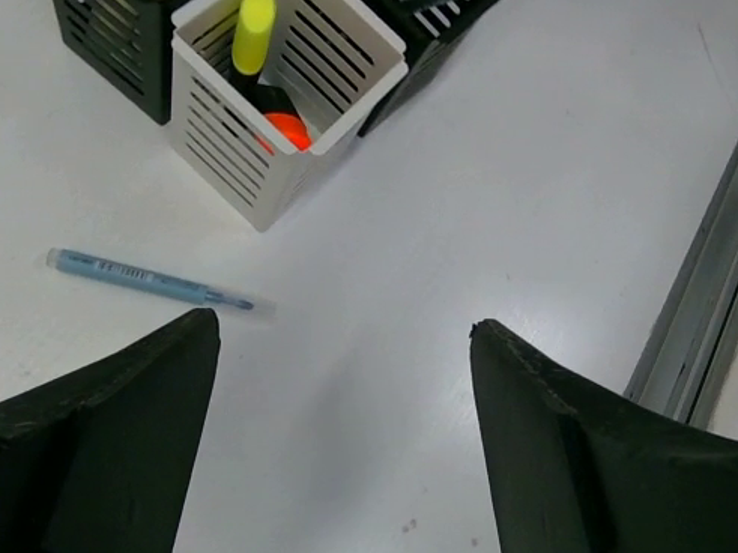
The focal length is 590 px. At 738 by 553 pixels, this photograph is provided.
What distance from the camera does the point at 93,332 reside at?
299 millimetres

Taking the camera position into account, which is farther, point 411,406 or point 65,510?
point 411,406

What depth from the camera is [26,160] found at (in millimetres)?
309

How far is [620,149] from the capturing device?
1.469 feet

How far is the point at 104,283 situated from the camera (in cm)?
30.6

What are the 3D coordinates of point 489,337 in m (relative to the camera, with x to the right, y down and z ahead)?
(0.026, 0.013, 0.129)

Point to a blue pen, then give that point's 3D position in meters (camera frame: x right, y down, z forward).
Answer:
[148,278], at (-0.115, 0.001, 0.307)

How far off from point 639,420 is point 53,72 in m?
0.351

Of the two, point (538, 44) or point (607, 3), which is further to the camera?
point (607, 3)

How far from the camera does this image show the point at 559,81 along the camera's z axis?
44.6 cm

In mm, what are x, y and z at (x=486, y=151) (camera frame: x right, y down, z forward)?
(81, -87, 407)

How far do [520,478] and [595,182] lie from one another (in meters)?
0.373

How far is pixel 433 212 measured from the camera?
38.1 cm

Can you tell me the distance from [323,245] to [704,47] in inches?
15.89

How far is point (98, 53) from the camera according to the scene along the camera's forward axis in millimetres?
311

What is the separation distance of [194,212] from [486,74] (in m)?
0.233

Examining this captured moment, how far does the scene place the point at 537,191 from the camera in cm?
41.2
